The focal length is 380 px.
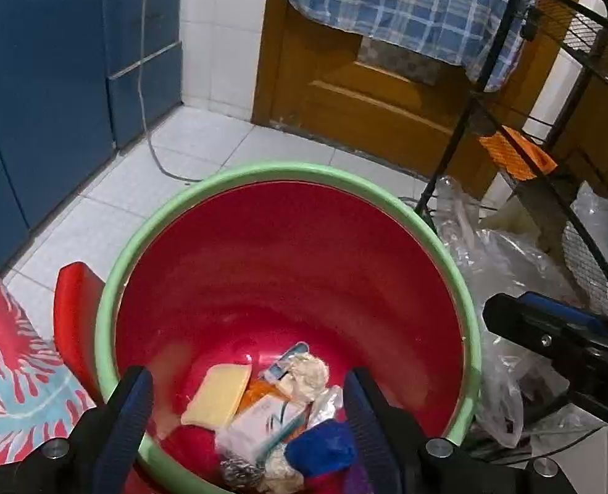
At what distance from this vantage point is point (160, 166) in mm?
1063

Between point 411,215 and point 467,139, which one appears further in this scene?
point 467,139

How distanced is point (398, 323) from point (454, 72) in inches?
38.93

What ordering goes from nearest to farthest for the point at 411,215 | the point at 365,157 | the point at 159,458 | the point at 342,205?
1. the point at 159,458
2. the point at 411,215
3. the point at 342,205
4. the point at 365,157

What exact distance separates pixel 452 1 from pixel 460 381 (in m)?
0.95

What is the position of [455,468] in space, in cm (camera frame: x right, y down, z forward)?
(3.4, 4.6, 6.7)

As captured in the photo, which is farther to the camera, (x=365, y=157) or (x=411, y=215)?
(x=365, y=157)

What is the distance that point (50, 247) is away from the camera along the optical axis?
2.577 ft

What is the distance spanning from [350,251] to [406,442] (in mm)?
253

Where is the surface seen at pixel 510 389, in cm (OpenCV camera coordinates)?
(24.5, 15.7, 37.3)

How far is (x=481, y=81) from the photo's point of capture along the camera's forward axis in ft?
1.59

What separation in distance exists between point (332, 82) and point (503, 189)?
2.295ft

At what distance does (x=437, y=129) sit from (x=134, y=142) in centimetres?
97.6

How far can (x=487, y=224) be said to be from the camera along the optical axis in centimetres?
63.3

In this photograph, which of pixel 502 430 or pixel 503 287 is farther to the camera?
pixel 503 287

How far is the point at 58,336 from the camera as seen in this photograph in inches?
8.14

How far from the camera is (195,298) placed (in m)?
0.33

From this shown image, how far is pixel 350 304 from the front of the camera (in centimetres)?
37.0

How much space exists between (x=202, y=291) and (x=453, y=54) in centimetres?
89.7

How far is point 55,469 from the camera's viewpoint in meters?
0.06

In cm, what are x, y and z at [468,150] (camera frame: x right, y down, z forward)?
(55.7, -32.5, 117.3)

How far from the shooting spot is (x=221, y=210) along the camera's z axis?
28.4 centimetres

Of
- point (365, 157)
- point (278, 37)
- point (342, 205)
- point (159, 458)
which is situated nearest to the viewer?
point (159, 458)
